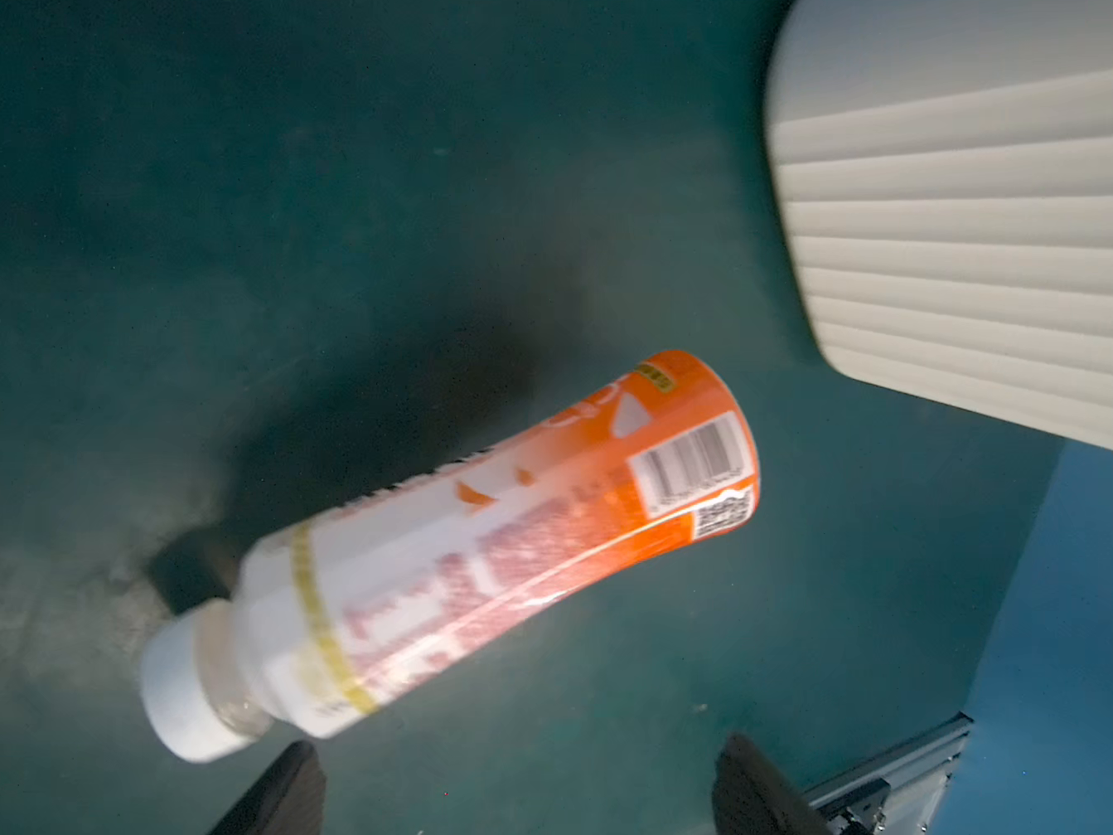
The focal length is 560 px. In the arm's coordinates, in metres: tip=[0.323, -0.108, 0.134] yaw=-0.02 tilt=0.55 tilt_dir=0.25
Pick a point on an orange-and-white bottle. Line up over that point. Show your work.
Orange-and-white bottle: pixel (392, 584)
Spot straight below the gripper: (388, 537)
Gap right in the image ≈ -0.002 m
Gap up in the image ≈ -0.009 m
Image right, in the arm's axes = (cos(yaw), sin(yaw)) = (cos(-0.02), sin(-0.02)) = (1.000, -0.020)
Image up, in the arm's axes = (-sin(yaw), cos(yaw)) = (0.020, 1.000)
Move = gap right × image right + gap up × image up = -0.002 × (1.000, -0.020) + (-0.009) × (0.020, 1.000) = (-0.002, -0.009) m
New position = tip + move = (0.323, -0.108) + (-0.002, -0.009) = (0.321, -0.117) m
Distance to move = √((-0.002)² + (-0.009)²) = 0.009 m
Lined up before the move (within 0.02 m)? 0.009 < 0.02, so yes
